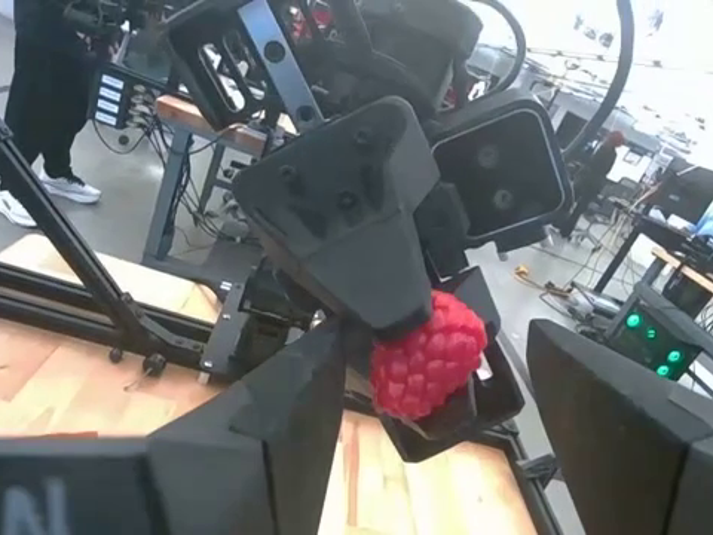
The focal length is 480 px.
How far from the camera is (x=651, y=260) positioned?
368.2 cm

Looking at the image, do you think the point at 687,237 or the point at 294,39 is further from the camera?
the point at 687,237

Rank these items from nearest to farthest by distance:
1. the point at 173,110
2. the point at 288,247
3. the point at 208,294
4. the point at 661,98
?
the point at 288,247
the point at 208,294
the point at 173,110
the point at 661,98

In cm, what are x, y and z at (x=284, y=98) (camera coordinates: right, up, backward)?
(-2.3, 5.5, -15.7)

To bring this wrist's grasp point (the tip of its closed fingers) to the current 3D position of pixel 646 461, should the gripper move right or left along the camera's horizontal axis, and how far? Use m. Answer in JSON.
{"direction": "right", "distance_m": 0.024}

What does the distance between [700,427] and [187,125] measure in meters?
1.764

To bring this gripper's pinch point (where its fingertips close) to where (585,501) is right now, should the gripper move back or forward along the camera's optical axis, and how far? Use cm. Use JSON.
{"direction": "back", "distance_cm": 2.8}

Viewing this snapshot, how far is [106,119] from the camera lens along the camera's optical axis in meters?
1.705

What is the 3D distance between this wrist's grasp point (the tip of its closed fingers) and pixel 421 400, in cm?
1.2

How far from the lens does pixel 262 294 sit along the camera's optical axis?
0.548 metres

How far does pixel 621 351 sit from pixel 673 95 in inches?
106.60

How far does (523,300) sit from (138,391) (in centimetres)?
352.3

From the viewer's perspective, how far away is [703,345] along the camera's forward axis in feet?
9.180

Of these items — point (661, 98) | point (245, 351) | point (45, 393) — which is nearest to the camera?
point (45, 393)

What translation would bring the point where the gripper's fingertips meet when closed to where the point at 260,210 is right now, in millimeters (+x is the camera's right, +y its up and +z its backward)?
(-46, 36, -43)

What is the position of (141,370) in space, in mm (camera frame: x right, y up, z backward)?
(-239, -115, -552)

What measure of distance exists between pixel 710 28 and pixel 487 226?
18.438ft

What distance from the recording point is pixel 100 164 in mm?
2781

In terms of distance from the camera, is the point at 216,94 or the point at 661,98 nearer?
the point at 216,94

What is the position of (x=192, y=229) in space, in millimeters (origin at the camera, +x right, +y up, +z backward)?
(-769, 179, -2315)

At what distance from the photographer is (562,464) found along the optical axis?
88 mm

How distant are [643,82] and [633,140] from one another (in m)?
0.663

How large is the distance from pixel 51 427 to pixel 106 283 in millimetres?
155

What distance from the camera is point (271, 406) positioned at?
0.235 feet

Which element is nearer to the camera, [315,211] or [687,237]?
[315,211]

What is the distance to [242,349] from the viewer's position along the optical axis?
0.600 metres

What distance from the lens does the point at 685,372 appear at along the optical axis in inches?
113.31
